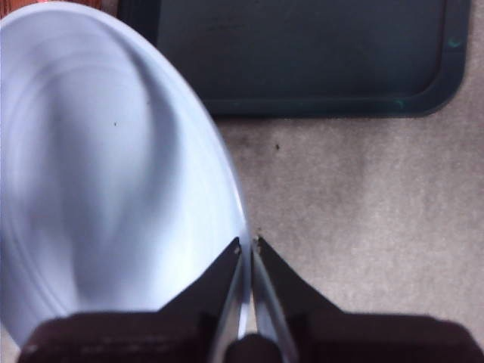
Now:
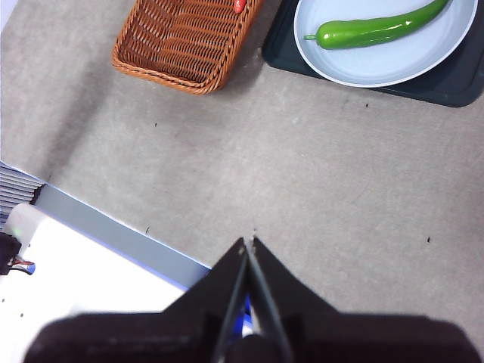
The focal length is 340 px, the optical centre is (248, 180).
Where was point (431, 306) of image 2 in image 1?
out of view
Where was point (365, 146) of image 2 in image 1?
[294, 219]
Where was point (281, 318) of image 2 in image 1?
on the gripper
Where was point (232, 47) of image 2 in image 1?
hidden
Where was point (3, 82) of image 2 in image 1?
out of view
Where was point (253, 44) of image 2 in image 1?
hidden
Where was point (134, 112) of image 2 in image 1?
out of view
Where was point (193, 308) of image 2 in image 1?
on the gripper
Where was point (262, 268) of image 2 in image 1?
on the gripper
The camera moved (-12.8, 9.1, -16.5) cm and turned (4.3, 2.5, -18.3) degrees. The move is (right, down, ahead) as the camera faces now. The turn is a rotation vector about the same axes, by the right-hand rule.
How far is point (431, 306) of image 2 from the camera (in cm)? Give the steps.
Same point in image 1: out of view, so can't triangulate
Estimated depth ≈ 33.6 cm
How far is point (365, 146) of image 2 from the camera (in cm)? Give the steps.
Same point in image 1: (294, 219)
Lens distortion: small
Corrected for the turn = (294, 219) rotated by (-4.3, -2.5, 18.3) degrees = (261, 255)
Shift in y = 255 − 146 = 109 px
Pixels from centre = 255 − 180 = 75 px
Depth = (focal length × move down − pixels from centre × move ahead) ÷ shift = (340 × 9.1 − 75 × (-16.5)) ÷ 109 = (3094 − (-1237.5)) ÷ 109 = 4331.5 ÷ 109 = 39.7 cm
